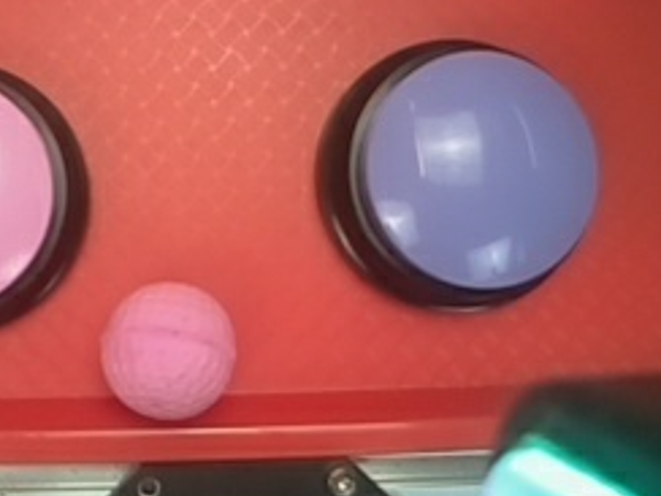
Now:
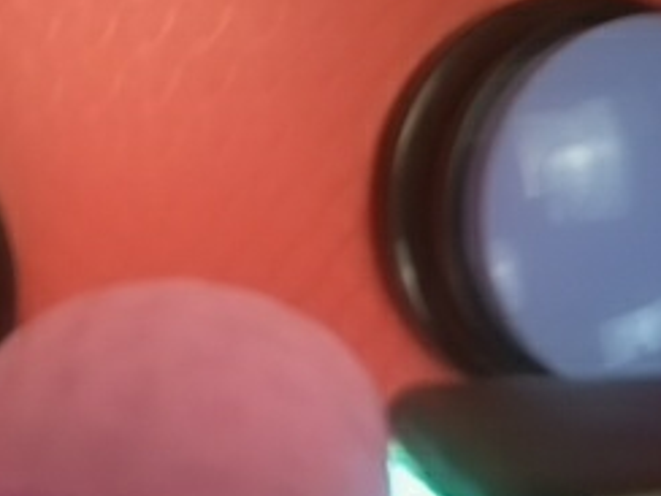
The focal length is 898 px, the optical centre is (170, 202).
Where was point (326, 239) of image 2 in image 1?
[285, 194]
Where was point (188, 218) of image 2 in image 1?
[196, 174]
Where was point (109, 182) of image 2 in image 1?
[149, 150]
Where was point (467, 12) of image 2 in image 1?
[384, 56]
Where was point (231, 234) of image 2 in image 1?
[223, 187]
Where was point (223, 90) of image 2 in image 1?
[223, 97]
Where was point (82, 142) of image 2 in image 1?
[134, 124]
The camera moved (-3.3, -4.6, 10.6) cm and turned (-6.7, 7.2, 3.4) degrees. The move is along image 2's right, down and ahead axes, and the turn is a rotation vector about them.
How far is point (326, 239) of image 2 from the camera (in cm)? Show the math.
Same point in image 1: (285, 194)
Lens distortion: small
Corrected for the turn = (285, 194) rotated by (6.7, -7.2, -3.4) degrees = (168, 85)
Parallax in x = 168 − 326 = -158 px
Pixels from centre = 168 − 170 = -2 px
Depth = (focal length × move right − pixels from centre × move ahead) / parallax = (898 × (-3.3) − (-2) × 10.6) / (-158) = (-2963.4 − (-21.2)) / (-158) = -2942.2 / (-158) = 18.6 cm
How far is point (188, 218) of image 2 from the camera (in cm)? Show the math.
Same point in image 1: (196, 174)
Lens distortion: small
Corrected for the turn = (196, 174) rotated by (6.7, -7.2, -3.4) degrees = (78, 69)
Parallax in y = 69 − 218 = -149 px
Pixels from centre = 69 − 202 = -133 px
Depth = (focal length × move down − pixels from centre × move ahead) / parallax = (898 × (-4.6) − (-133) × 10.6) / (-149) = (-4130.8 − (-1409.8)) / (-149) = -2721 / (-149) = 18.3 cm
